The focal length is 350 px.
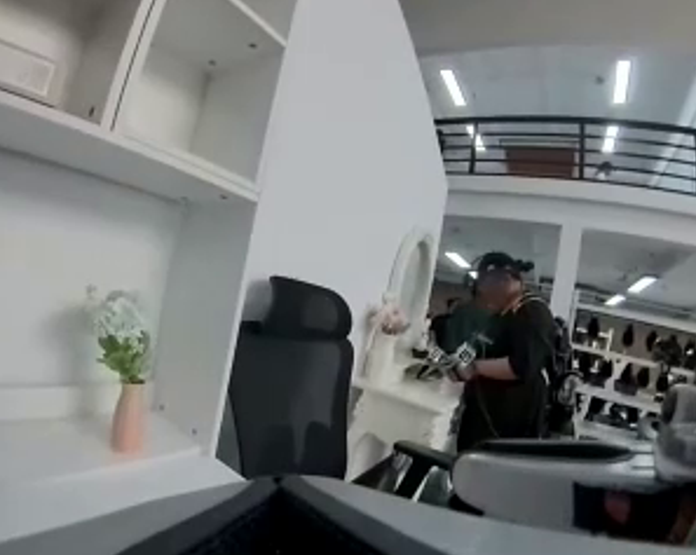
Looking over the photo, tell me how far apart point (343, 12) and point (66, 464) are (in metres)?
1.596

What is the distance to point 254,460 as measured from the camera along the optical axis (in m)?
0.834

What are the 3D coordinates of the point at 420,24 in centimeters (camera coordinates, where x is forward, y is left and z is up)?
(467.2, -116.2, 368.8)

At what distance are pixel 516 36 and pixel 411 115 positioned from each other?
3827mm

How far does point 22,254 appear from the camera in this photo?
465mm

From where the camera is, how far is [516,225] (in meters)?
4.173

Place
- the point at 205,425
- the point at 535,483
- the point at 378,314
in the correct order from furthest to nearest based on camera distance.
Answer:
the point at 378,314, the point at 205,425, the point at 535,483

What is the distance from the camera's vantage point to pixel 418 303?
2356 mm

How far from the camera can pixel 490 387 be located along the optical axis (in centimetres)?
181.5

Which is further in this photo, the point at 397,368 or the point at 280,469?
the point at 397,368

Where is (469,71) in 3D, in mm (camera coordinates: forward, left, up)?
(5067, -1935, 3152)

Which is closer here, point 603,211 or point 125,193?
point 125,193

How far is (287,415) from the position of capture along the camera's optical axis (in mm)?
968

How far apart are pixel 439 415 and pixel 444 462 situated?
0.475 metres

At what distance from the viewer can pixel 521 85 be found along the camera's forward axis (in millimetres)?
4860

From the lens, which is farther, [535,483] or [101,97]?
[101,97]

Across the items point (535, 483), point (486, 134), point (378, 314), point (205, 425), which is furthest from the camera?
point (486, 134)

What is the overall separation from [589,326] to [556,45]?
3.567 metres

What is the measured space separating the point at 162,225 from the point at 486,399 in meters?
1.770

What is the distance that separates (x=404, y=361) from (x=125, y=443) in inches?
61.97

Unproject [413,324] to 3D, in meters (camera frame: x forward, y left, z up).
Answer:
(2.308, -0.431, -0.302)

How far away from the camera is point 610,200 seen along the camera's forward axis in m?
3.412

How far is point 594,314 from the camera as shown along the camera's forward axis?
387.9cm
